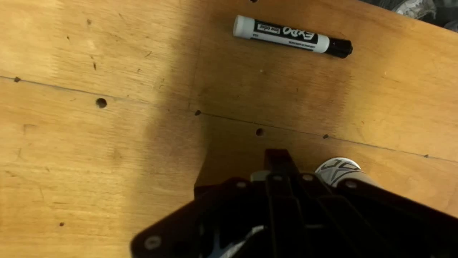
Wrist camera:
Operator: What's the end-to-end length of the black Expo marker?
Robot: Roughly 4.7 inches
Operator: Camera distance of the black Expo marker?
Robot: Roughly 9.2 inches
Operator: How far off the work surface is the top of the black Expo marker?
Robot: Roughly 0.7 inches
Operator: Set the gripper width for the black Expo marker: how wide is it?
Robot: Roughly 0.6 inches
